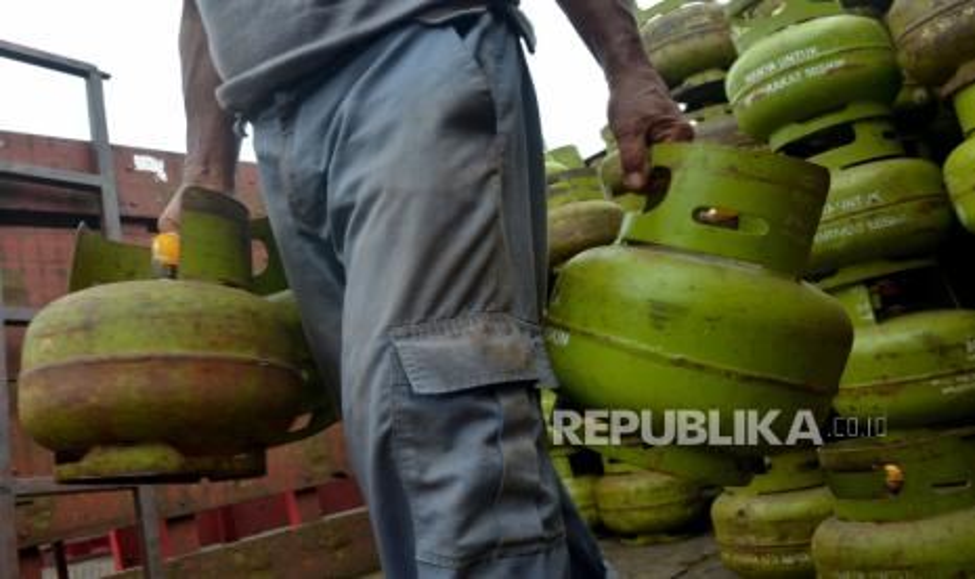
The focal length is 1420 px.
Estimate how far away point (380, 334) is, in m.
1.13
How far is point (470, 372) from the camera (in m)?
1.10
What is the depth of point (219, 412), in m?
1.27
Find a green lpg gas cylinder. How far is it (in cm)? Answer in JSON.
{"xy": [170, 368], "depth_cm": 124.8}
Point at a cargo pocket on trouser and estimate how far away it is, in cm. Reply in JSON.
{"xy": [472, 439], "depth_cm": 109.0}
